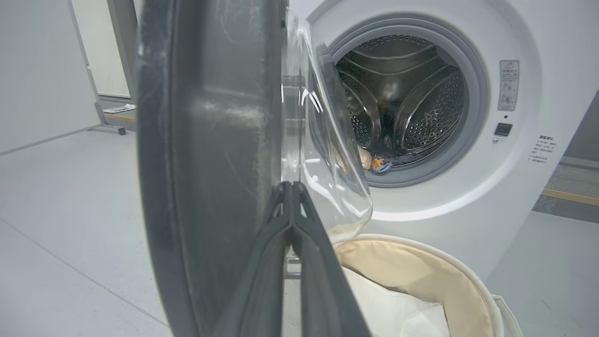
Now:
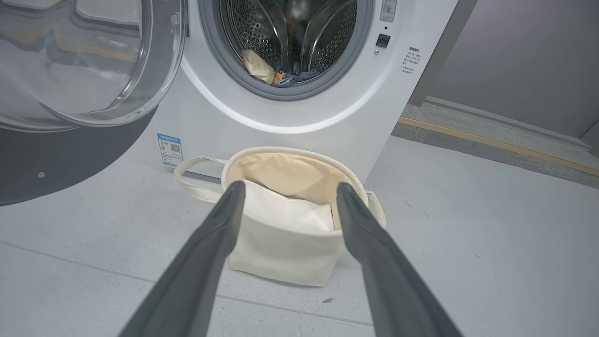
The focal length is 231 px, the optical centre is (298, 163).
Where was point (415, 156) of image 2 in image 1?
[544, 233]
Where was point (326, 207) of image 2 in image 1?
[438, 308]
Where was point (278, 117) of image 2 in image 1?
[378, 202]
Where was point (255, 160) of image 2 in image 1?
[353, 247]
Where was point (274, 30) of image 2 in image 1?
[364, 109]
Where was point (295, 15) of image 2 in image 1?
[387, 96]
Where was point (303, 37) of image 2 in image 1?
[396, 114]
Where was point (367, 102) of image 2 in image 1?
[487, 192]
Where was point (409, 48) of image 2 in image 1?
[539, 137]
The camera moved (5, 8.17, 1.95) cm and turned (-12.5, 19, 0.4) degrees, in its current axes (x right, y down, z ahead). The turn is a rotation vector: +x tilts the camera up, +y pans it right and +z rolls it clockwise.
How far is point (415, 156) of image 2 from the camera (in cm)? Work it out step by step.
Same point in image 1: (544, 233)
Lens distortion: too large to triangulate
Depth ≈ 112.2 cm
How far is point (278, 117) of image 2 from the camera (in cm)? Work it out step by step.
Same point in image 1: (378, 202)
Lens distortion: small
Corrected for the turn = (378, 202) rotated by (12.5, -19, -0.4) degrees = (298, 150)
Parallax in y = 150 − 117 = 33 px
Pixels from centre = 150 − 163 = -13 px
Depth = (focal length × move down − pixels from centre × move ahead) ÷ parallax = (231 × 8.17 − (-13) × 1.95) ÷ 33 = (1887.27 − (-25.35)) ÷ 33 = 1912.62 ÷ 33 = 58.0 cm
